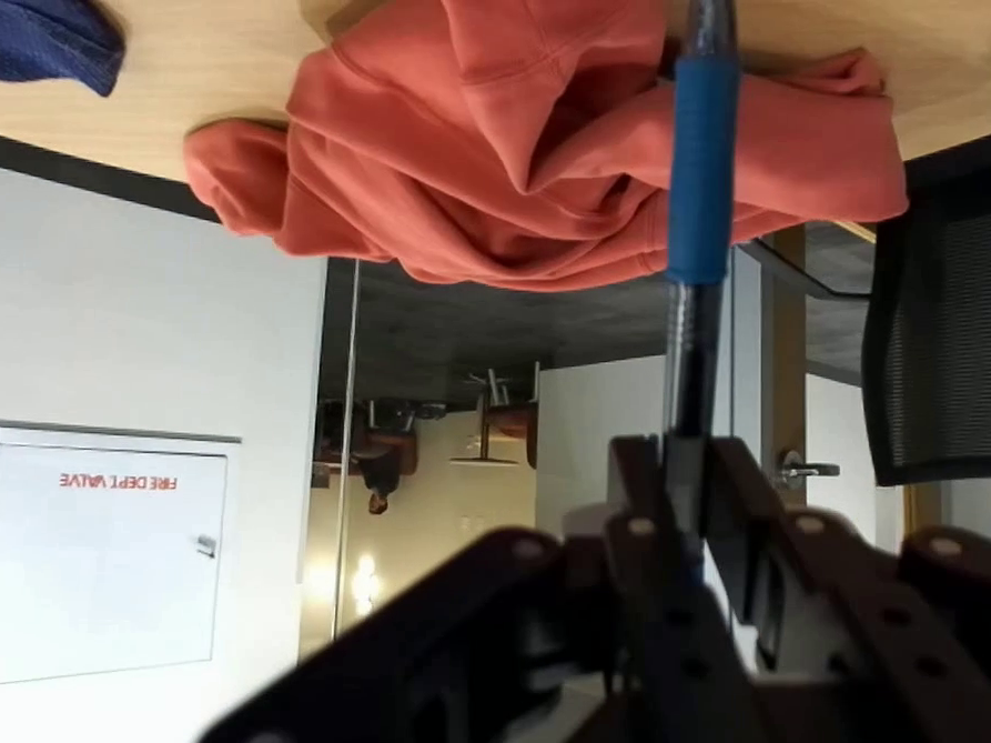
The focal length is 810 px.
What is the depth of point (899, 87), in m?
0.50
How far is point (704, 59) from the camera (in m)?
0.15
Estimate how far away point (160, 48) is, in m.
0.50
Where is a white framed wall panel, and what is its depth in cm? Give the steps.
Pixel: (100, 576)
Edges: (82, 676), (107, 429)
Size in the image = √((107 - 82)² + (676 - 429)²) = 248 px
True size ≈ 82.6 cm
Depth = focal length · true size / size in the image = 810 · 82.6 / 248 = 269.8 cm
